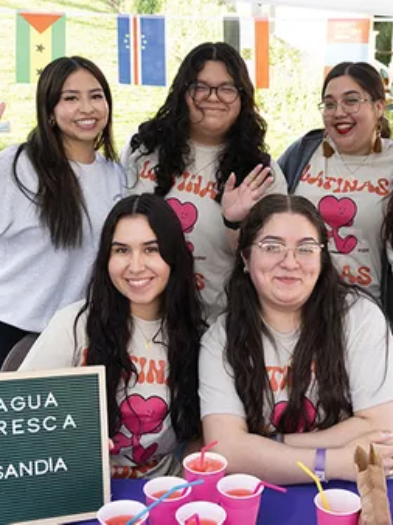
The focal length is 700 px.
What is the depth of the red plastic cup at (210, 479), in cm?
136.7
